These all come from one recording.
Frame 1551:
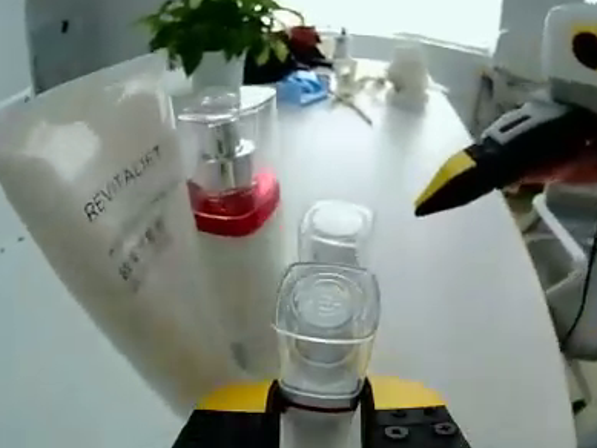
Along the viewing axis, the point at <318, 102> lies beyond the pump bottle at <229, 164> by 0.60 metres.
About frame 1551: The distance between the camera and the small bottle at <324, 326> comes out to 0.08 metres.
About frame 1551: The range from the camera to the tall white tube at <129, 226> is 0.07 metres.
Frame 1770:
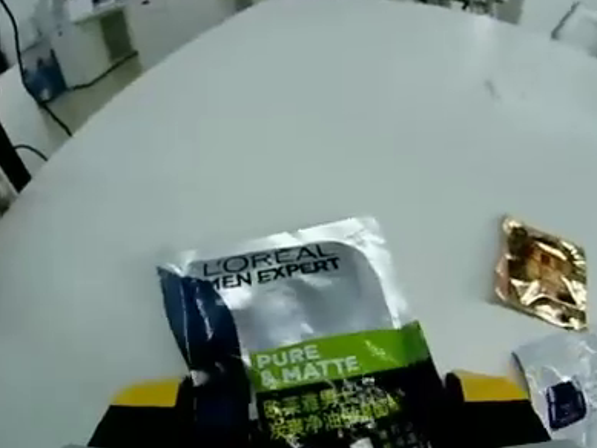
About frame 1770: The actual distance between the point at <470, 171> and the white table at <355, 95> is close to 0.13 metres.
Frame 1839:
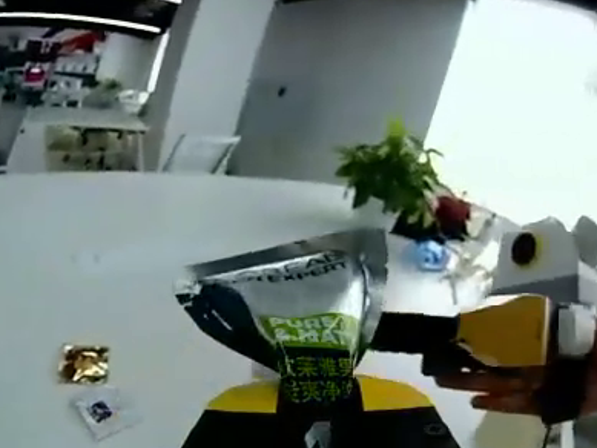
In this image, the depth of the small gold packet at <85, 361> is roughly 0.30 metres.
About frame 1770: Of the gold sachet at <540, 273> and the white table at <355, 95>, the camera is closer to the gold sachet.
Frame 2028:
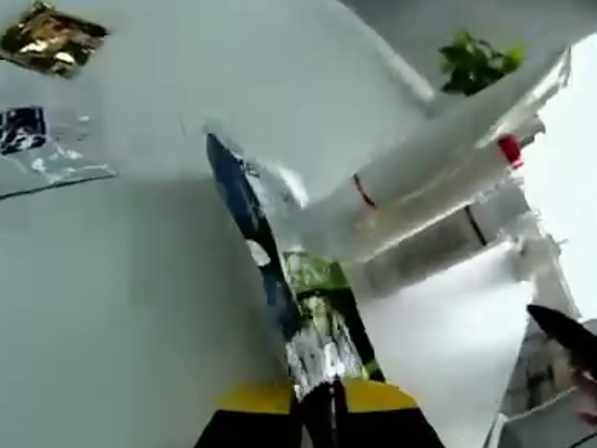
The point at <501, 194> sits 0.16 metres from the camera.
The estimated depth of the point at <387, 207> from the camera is 0.20 metres.
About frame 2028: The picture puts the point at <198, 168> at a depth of 0.16 metres.
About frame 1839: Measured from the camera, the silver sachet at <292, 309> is 0.10 metres away.
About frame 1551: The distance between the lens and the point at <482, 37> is 1.58 metres.
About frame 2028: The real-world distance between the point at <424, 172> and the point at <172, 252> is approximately 0.14 metres.
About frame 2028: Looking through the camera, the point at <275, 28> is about 0.34 metres away.
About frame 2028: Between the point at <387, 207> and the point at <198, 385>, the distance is 0.15 metres.
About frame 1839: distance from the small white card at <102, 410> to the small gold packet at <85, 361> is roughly 0.08 metres
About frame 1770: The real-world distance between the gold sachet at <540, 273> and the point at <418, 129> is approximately 0.14 metres.
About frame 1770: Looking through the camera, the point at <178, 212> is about 0.19 metres away.
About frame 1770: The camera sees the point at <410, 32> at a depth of 0.44 metres.
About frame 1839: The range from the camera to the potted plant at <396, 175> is 0.97 metres.
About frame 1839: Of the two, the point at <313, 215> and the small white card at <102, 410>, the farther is the point at <313, 215>.
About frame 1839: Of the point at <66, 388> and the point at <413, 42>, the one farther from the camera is the point at <413, 42>.
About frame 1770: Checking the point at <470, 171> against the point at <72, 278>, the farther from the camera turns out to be the point at <470, 171>.
